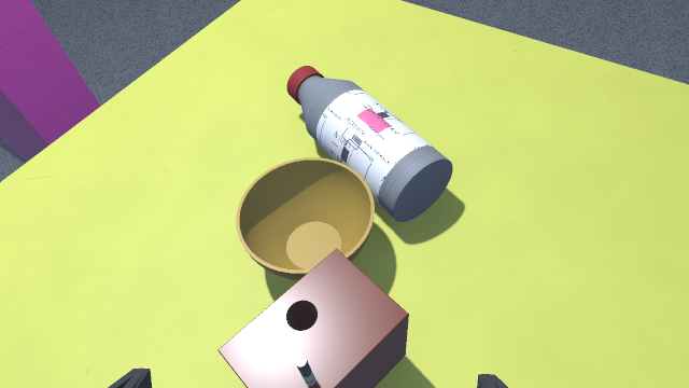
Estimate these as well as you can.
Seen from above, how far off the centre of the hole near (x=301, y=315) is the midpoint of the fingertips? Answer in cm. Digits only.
5

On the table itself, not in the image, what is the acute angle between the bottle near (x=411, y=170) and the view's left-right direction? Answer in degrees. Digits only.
53

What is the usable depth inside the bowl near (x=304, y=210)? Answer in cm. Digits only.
4

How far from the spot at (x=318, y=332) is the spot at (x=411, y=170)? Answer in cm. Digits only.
12

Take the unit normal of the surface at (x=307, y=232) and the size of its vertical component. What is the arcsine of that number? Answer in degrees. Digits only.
90

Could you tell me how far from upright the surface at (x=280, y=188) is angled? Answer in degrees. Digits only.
22

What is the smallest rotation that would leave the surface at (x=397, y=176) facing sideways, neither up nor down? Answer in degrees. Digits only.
53

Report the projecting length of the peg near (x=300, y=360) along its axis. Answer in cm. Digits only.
3

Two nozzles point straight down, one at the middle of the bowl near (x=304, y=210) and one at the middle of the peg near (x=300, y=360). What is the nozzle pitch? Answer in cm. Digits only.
10

